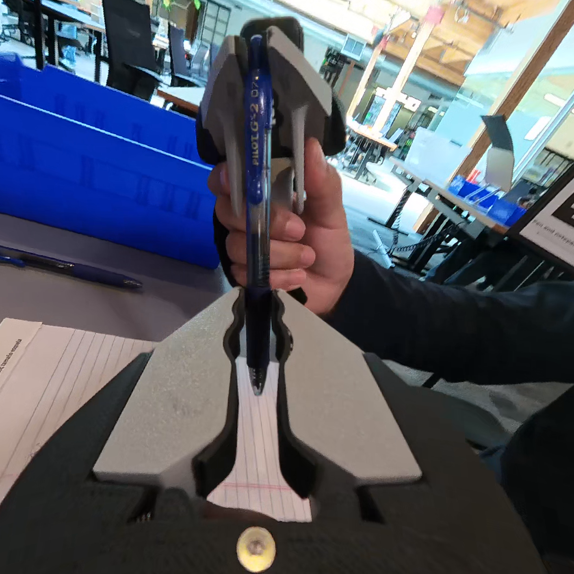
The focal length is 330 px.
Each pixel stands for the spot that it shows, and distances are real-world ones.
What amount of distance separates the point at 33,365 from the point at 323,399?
0.190m

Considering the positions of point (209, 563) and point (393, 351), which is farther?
point (393, 351)

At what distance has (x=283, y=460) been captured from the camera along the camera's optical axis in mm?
73

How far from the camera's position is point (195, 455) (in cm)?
6.2

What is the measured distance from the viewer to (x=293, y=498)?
0.175 metres

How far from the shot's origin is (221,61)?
12.2cm

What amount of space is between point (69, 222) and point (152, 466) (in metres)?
0.320

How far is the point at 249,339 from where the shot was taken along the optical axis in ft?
0.458

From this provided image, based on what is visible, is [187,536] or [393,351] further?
[393,351]

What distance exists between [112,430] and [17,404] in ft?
0.469

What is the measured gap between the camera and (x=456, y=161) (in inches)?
141.03

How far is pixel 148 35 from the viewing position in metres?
2.266

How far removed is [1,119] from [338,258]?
0.914ft

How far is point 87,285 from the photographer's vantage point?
256mm

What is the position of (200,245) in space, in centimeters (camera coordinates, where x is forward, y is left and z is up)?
(33.6, 9.1, 4.0)

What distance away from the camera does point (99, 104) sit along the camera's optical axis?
1.394 feet

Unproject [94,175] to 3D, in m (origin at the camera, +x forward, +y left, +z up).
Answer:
(0.281, 0.168, 0.094)

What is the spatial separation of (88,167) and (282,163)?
178 mm

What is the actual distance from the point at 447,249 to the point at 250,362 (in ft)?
13.037

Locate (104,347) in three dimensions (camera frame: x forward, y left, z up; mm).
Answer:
(210, 126, -42)
